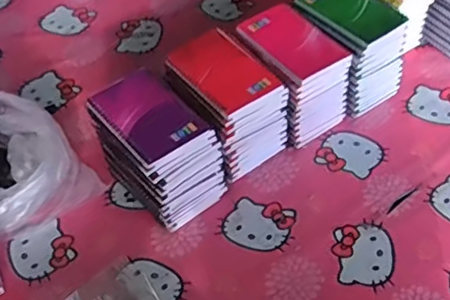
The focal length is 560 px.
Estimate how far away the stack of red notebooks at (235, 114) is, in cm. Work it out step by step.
Edge pixels: (198, 36), (272, 157)
True span: about 18.0 cm
Span in pixels = sqrt((272 - 198)^2 + (157 - 36)^2) = 142 px
Distance = focal length * true span / span in pixels = 560 * 18.0 / 142 = 71.0 cm
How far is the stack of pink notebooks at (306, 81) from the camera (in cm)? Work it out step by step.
Edge pixels: (274, 5), (334, 127)
True span: about 18.0 cm
Span in pixels = sqrt((334 - 274)^2 + (127 - 5)^2) = 136 px
Distance = focal length * true span / span in pixels = 560 * 18.0 / 136 = 74.1 cm
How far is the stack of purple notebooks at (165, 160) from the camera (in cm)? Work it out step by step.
Edge pixels: (99, 92), (214, 204)
True span: about 19.3 cm
Span in pixels = sqrt((214 - 99)^2 + (204 - 92)^2) = 161 px
Distance = focal length * true span / span in pixels = 560 * 19.3 / 161 = 67.1 cm
